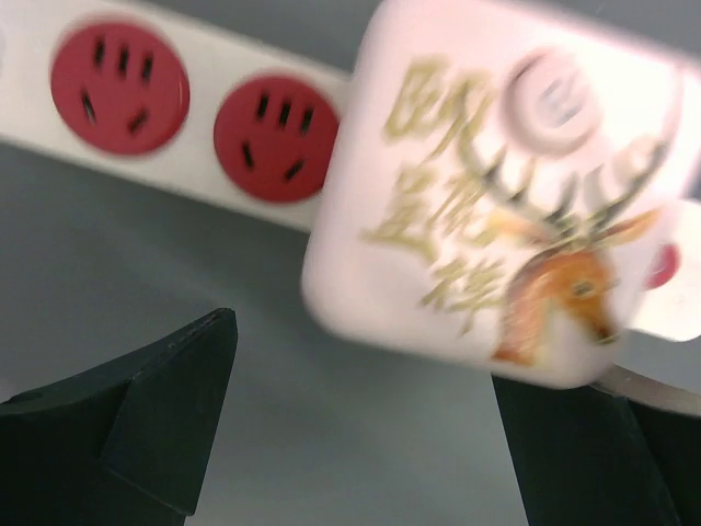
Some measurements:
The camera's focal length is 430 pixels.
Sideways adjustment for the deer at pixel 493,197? 0.021 m to the right
